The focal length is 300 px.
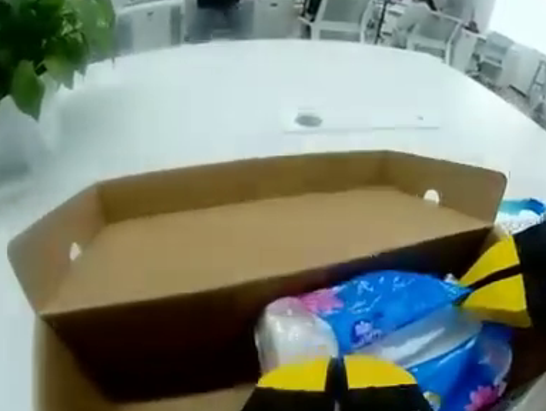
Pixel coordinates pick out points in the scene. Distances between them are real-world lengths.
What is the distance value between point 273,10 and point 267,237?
2.944 metres

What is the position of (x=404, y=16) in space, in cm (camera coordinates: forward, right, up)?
(234.8, 117.5, 190.6)

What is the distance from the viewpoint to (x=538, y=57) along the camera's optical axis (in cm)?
284.3

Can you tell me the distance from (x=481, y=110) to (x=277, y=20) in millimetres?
2561

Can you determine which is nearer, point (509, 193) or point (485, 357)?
point (485, 357)

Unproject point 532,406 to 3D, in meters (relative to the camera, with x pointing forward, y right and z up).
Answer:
(0.093, 0.140, -0.116)

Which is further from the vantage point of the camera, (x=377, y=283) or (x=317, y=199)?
(x=317, y=199)

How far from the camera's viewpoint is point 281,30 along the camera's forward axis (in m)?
2.616

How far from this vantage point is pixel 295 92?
53.0 centimetres

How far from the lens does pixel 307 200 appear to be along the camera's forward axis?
0.276m

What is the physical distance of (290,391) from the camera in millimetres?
75

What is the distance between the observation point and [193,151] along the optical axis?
376mm

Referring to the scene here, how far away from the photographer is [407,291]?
138mm

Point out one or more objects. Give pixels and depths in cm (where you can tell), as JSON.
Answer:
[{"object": "potted green plant", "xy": [6, 53]}, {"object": "blue plastic-wrapped soft tissue pack", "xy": [405, 324], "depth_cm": 12.5}, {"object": "open brown cardboard shoe box", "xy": [227, 239], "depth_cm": 19.5}, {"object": "white round table", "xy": [227, 82], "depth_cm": 56.1}]

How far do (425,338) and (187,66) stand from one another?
0.715m

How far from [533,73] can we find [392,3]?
2.567 metres

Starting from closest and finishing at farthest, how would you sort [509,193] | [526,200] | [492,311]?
1. [492,311]
2. [526,200]
3. [509,193]

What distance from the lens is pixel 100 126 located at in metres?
0.442
